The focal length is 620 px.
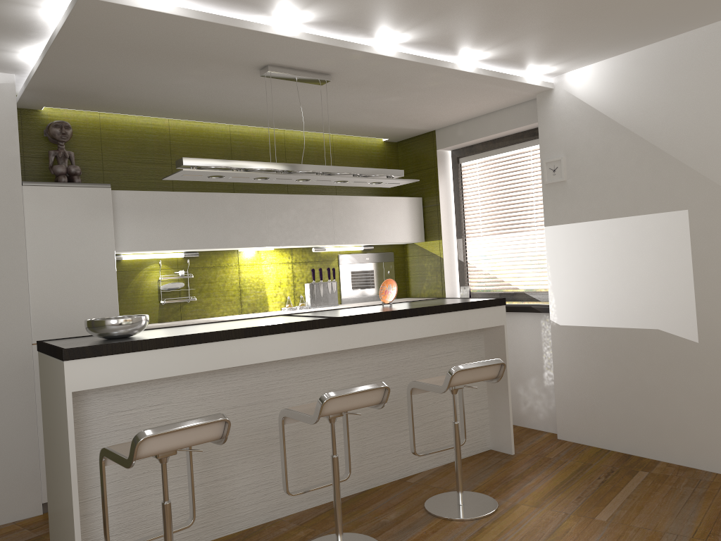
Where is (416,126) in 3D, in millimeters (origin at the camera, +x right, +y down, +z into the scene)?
(508, -1307, 5669)

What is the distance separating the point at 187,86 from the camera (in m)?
4.07

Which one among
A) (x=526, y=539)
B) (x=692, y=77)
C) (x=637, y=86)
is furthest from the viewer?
(x=637, y=86)

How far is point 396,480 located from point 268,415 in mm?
1082

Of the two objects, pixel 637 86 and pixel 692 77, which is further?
pixel 637 86

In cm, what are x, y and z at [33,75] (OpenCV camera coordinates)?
(-193, -115, 368)

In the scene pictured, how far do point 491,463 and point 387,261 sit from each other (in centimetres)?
242

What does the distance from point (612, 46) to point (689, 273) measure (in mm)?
1551

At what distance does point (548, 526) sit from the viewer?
10.7 ft

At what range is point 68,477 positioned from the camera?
9.24 ft

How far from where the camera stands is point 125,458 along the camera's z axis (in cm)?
238

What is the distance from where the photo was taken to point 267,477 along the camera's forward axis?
3.57 metres

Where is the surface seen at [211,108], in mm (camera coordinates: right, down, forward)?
(-1110, -1204, 4654)

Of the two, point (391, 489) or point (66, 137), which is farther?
point (66, 137)

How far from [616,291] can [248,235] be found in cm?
277

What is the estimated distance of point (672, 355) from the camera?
160 inches

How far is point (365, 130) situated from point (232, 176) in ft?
7.77

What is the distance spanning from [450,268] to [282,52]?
9.78 ft

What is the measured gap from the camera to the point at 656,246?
4.12 meters

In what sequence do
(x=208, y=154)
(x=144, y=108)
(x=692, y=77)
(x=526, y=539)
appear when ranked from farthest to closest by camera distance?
(x=208, y=154)
(x=144, y=108)
(x=692, y=77)
(x=526, y=539)

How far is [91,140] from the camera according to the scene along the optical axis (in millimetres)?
4594

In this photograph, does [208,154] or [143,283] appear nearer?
[143,283]

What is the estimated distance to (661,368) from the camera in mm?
4136
